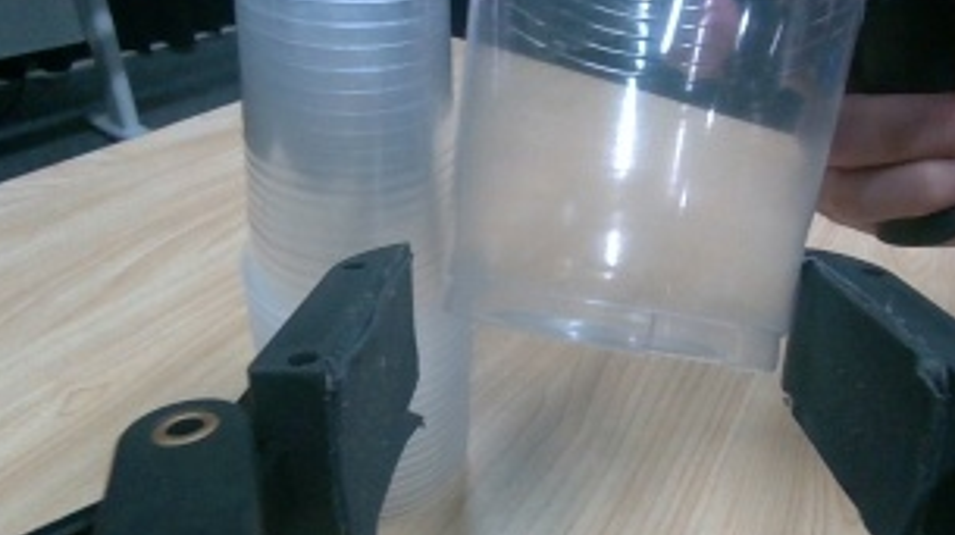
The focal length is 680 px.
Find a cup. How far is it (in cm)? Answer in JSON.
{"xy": [652, 136], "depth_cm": 10.4}
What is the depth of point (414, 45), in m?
0.160
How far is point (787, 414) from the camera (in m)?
0.301
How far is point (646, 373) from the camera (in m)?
0.315
